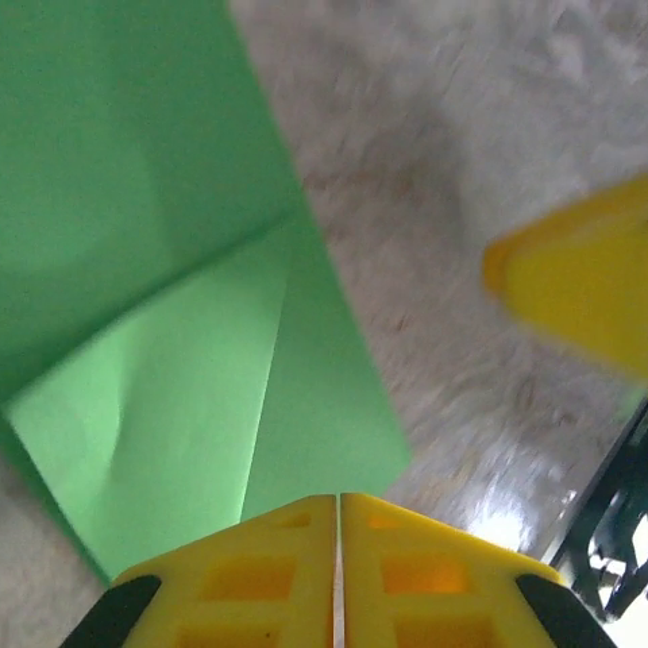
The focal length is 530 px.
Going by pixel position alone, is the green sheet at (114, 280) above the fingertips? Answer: Yes.
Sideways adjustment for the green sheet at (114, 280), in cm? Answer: It comes to 5.2 centimetres to the left.
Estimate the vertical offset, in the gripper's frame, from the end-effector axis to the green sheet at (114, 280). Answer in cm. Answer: It's 2.8 centimetres up in the gripper's frame.
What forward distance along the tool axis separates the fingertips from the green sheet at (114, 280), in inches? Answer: 1.8 inches in the pointing direction.
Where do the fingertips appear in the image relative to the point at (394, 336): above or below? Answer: In the image, the fingertips are below the point at (394, 336).
